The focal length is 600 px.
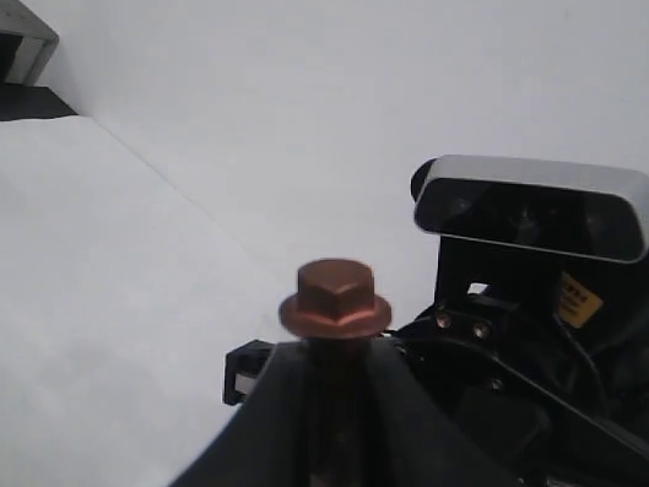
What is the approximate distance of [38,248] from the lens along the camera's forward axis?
0.523 m

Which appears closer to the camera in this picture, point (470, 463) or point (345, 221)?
point (470, 463)

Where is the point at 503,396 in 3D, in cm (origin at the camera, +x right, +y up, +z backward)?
(5.7, -4.9, -19.7)

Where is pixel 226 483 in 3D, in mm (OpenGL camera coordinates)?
(-11, -28, -72)

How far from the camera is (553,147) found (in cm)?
61.0

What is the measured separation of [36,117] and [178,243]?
0.219 meters

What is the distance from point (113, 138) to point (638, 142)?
0.584m

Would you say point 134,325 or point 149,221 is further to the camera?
point 149,221

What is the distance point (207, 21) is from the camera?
67.5 cm

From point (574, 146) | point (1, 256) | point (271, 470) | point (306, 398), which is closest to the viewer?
point (271, 470)

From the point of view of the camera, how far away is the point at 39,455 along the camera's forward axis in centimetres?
39.3

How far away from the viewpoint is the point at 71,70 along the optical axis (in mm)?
740

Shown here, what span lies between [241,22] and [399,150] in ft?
0.742

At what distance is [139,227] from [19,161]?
130 millimetres

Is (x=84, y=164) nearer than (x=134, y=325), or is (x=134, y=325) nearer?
(x=134, y=325)

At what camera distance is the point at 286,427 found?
3.36 inches

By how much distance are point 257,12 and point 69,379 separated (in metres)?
0.424

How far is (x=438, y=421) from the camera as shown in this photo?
0.285ft

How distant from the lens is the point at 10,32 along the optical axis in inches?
26.40

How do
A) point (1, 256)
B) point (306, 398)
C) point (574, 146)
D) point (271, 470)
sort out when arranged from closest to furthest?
1. point (271, 470)
2. point (306, 398)
3. point (1, 256)
4. point (574, 146)

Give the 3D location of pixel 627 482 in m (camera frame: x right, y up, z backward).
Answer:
(0.090, -0.071, -0.184)

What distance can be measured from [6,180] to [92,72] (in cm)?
22.9

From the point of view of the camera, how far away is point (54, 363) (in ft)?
1.472
